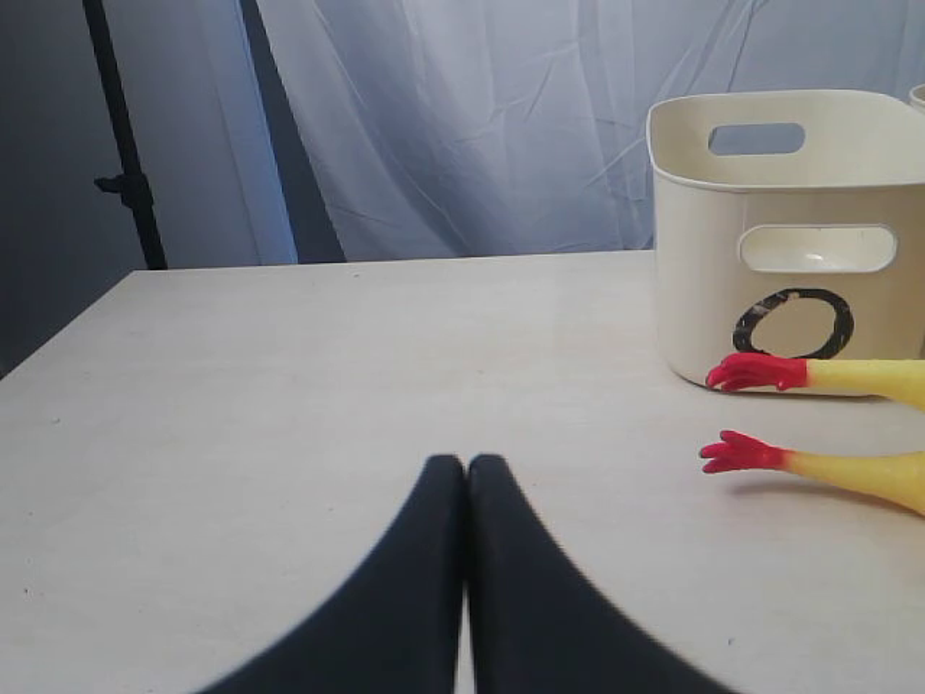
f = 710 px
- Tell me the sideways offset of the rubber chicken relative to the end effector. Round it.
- Just about 21 cm to the right.
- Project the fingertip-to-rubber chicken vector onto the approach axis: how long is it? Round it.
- 20 cm from the fingertips.
